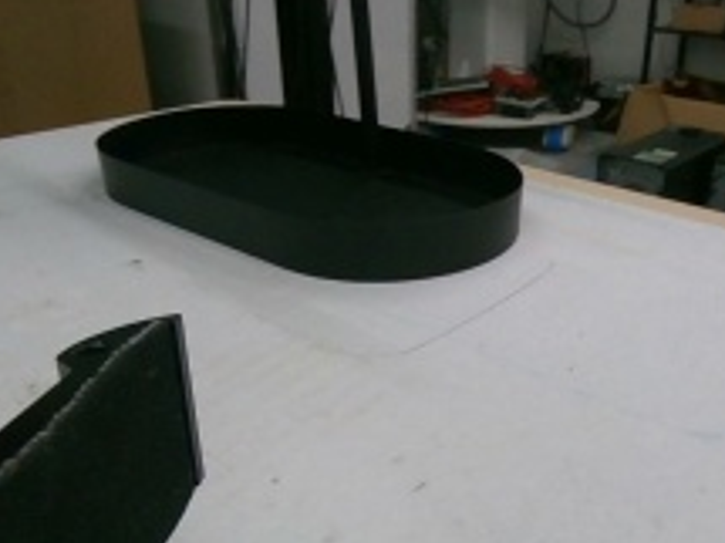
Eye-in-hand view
- What's the distance from my viewpoint to the spot at [332, 450] (centimeters)?
- Close to 23.6 centimetres.
- how far the tray near [311, 193] from the spot at [568, 62]
[centimeters]
- Estimated: 298.5 centimetres.
- I'd like the distance from the camera to the tray near [311, 193]. [centimeters]
- About 47.4 centimetres from the camera.
- Report the point-to-point distance between the spot at [65, 426] and the spot at [554, 21]. [centimeters]
- The distance is about 367.7 centimetres.
- When you look at this photo, can you tell me which of the two, the spot at [89, 284] or the spot at [65, 426], is positioned farther away from the camera that took it?
- the spot at [89, 284]
- which is nearer, the spot at [554, 21] or the spot at [467, 338]
- I'd say the spot at [467, 338].
- Which of the two, the spot at [42, 281] or the spot at [568, 62], is further from the camera?
- The spot at [568, 62] is further away.
- Based on this photo, what's the distance between the spot at [332, 450] and the spot at [467, 338] (centimeters)?
- Around 8.6 centimetres.
